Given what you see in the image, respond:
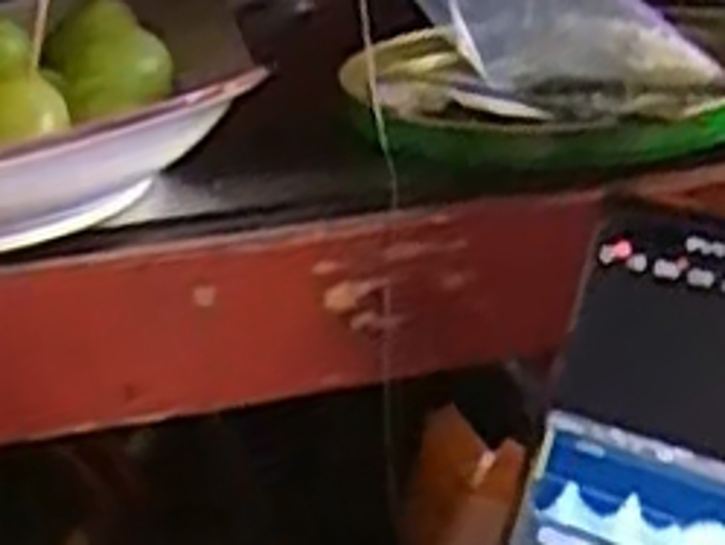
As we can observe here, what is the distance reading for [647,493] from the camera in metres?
0.382

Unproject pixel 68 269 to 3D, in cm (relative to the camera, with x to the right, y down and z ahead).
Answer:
(-7.5, -0.1, 45.4)

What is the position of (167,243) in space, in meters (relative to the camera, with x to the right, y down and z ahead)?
(-0.051, -0.008, 0.464)

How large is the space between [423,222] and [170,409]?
8.6cm

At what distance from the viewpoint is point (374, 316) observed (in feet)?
1.576

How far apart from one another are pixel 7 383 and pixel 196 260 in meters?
0.058

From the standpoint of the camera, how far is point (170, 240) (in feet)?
1.526

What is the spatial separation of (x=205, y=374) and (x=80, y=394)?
0.034 metres

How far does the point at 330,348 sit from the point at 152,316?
5.1 cm

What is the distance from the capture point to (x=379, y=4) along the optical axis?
0.562 meters

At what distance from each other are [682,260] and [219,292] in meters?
0.136

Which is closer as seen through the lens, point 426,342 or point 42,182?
point 42,182

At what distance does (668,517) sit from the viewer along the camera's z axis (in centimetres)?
37.9

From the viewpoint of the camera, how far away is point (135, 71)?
1.691 feet

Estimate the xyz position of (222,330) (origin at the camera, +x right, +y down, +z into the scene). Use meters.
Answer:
(-0.037, 0.016, 0.471)

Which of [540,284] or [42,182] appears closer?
[42,182]

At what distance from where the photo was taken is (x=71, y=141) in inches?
16.03

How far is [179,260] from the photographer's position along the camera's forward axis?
0.462m

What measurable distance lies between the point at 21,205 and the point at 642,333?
0.152 m

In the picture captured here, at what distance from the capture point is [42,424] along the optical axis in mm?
466
